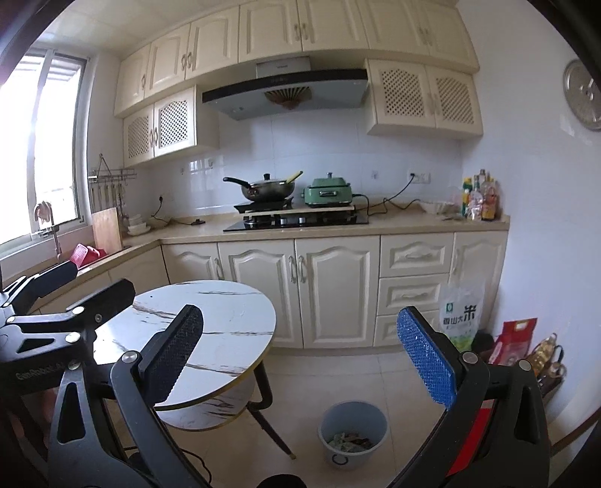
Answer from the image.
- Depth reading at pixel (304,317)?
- 47.8 inches
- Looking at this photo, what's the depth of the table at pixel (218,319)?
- 21.6 inches
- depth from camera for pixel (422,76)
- 38.2 inches
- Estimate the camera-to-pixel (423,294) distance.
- 43.3 inches
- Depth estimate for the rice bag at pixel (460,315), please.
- 40.4 inches
